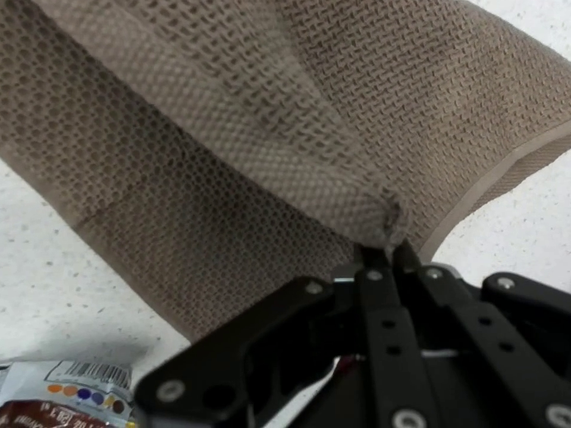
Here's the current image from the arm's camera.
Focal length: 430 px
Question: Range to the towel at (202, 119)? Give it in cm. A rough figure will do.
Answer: 15 centimeters

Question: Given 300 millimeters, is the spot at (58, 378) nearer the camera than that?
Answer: yep

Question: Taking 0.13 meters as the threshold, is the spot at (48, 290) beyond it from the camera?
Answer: yep

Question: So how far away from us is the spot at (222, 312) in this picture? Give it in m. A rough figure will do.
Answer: 0.26 meters

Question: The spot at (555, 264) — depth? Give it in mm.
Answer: 378 millimeters

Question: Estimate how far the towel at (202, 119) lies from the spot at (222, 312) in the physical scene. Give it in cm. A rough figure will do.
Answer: 14 centimeters

